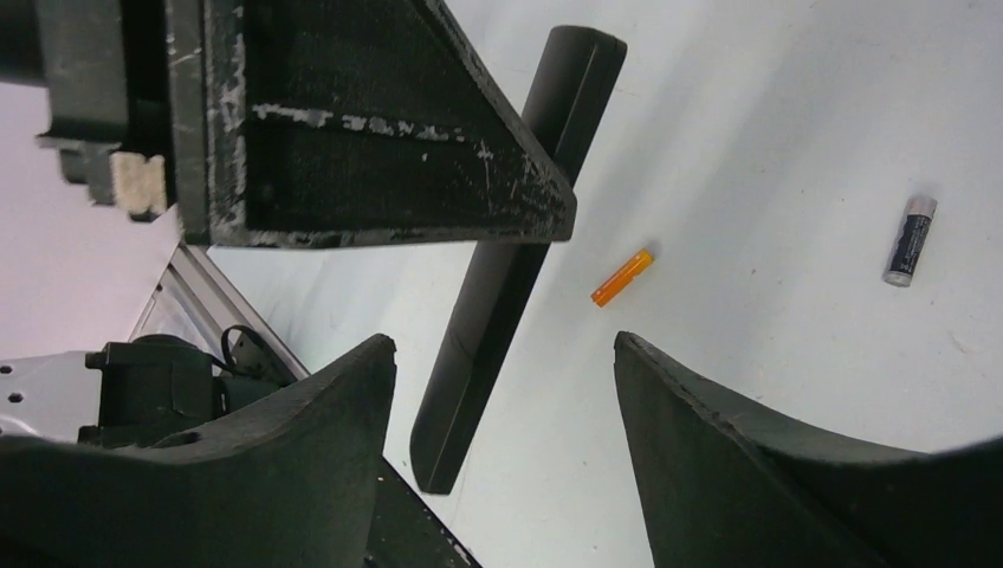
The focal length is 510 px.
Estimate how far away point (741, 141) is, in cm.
29.3
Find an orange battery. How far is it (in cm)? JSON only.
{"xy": [642, 260], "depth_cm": 30.0}
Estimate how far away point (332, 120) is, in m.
0.097
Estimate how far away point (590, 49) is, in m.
0.122
